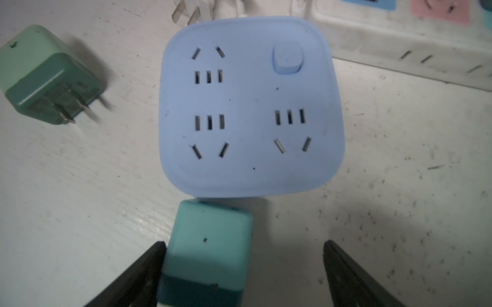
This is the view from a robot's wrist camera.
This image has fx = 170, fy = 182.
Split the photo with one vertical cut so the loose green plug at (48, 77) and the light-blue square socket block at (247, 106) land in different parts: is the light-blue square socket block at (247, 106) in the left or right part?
right
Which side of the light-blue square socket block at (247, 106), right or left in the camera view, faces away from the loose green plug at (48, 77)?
right
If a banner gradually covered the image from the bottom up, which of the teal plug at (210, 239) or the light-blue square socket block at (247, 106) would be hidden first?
the teal plug
